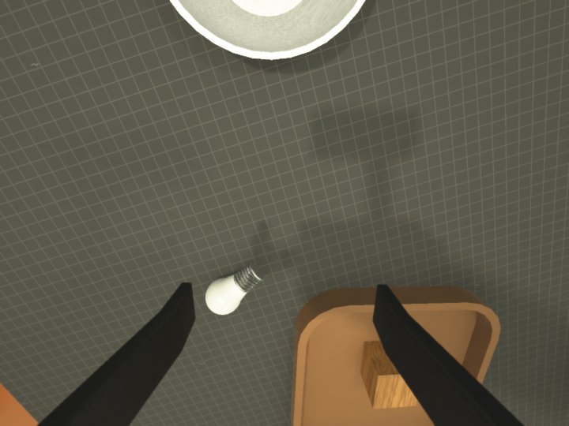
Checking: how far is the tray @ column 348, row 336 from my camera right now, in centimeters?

It's roughly 27.2cm from the lens.

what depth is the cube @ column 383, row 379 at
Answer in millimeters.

Roughly 241mm.

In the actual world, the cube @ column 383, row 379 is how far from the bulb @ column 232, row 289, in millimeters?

It's about 144mm.

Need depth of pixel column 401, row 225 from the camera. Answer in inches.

It's roughly 9.4in from the lens.

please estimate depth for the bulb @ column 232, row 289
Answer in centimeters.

I'd estimate 22.2cm.

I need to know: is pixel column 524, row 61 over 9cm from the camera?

yes

